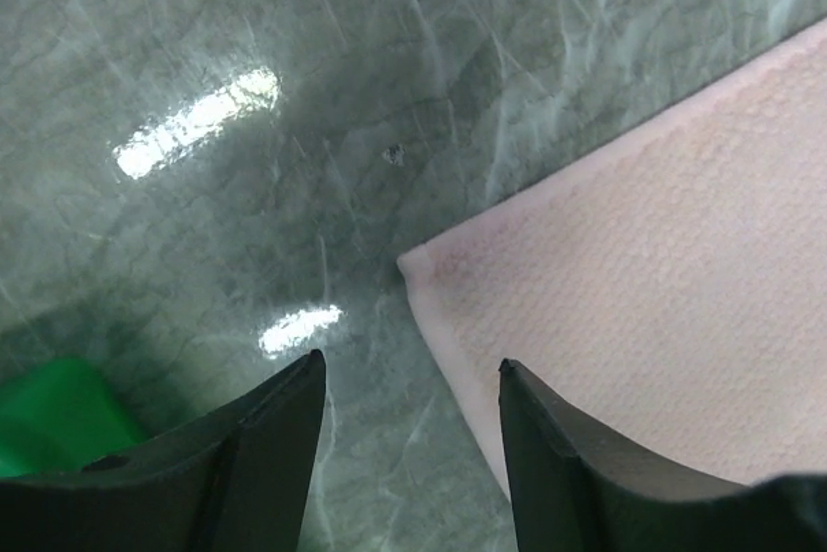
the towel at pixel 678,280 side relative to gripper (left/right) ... right
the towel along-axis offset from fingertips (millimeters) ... 51
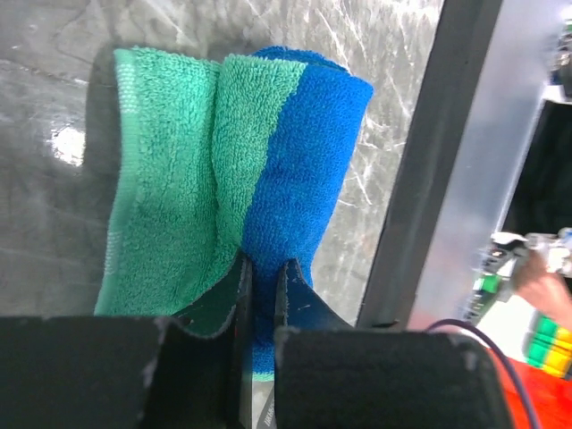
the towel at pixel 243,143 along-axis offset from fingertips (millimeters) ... 13
